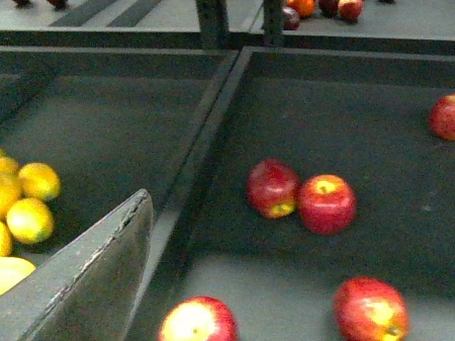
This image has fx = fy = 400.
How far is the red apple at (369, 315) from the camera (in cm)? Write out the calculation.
Actual span ≈ 8.2 cm
Edges: (334, 315), (407, 315)
Span in pixels = 407 - 334 = 73 px
Depth = focal length × actual span / span in pixels = 400 × 8.2 / 73 = 44.9 cm
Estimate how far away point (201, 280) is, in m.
0.537
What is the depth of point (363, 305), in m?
0.442
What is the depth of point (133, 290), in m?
0.089
